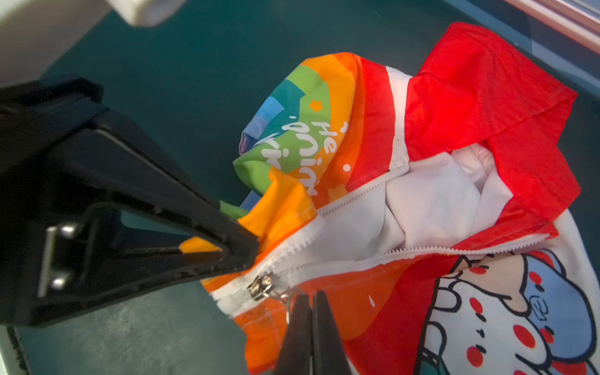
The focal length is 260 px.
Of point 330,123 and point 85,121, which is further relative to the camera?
point 330,123

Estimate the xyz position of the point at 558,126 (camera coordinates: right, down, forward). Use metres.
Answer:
(0.358, -0.079, 0.339)

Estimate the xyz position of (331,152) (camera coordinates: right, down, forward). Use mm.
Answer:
(31, -34, 247)

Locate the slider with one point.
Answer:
[261, 286]

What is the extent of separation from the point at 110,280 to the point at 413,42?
463 millimetres

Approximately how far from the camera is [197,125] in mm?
322

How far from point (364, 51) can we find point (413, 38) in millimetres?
91

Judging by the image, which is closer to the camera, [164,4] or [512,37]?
[164,4]

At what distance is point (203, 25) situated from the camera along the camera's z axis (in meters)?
0.389

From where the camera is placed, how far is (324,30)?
393 millimetres

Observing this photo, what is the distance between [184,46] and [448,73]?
0.382 m

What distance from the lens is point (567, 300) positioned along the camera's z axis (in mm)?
220

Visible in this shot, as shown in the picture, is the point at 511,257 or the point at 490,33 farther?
the point at 490,33

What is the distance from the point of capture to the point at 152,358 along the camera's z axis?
0.785ft

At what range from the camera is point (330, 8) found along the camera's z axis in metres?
0.414

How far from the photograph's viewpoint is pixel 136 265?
106mm

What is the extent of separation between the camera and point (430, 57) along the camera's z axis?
355 mm

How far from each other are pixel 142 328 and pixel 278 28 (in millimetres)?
403
